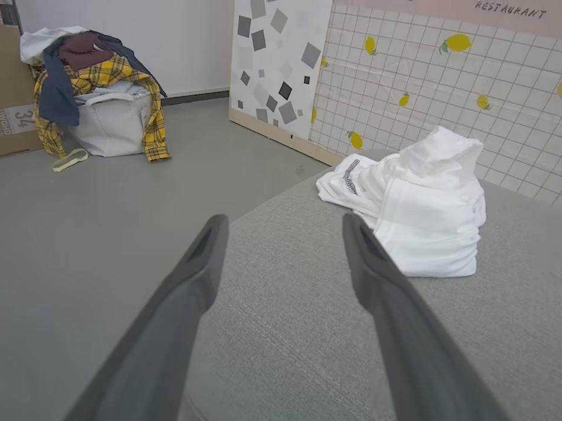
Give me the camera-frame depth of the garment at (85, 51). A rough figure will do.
The range from the camera to the garment at (85, 51) is 39 in.
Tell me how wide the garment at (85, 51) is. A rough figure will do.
The width of the garment at (85, 51) is 6 in.
